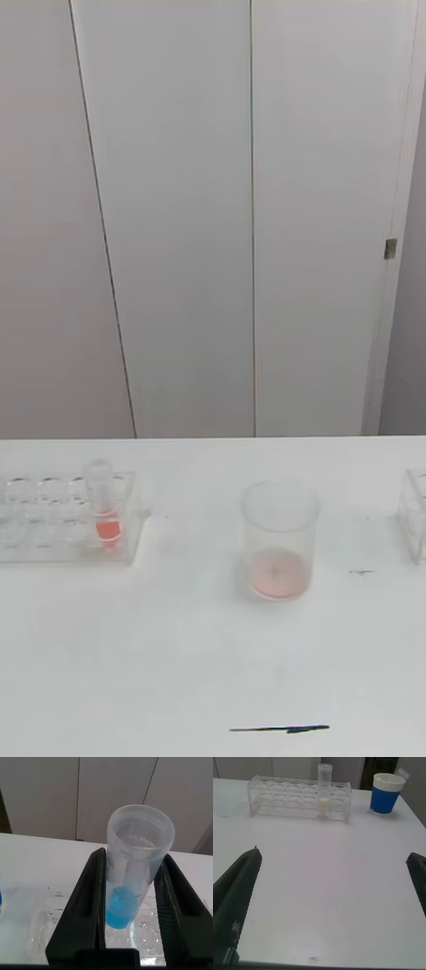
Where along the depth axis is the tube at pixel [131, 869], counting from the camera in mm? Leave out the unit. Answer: 99
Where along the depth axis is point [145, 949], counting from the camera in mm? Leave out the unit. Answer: 246
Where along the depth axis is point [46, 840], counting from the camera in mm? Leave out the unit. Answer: 400
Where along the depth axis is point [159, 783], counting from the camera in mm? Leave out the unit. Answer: 974
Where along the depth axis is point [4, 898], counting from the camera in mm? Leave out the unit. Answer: 305
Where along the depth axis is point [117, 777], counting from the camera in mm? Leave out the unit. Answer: 1013
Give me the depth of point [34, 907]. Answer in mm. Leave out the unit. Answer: 303
